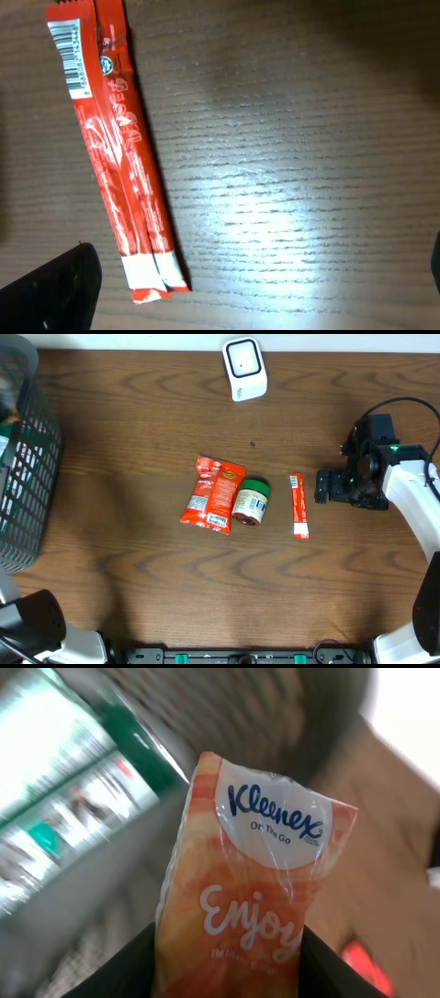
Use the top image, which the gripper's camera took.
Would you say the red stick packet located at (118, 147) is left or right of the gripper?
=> left
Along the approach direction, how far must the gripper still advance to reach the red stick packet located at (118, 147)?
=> 6.3cm
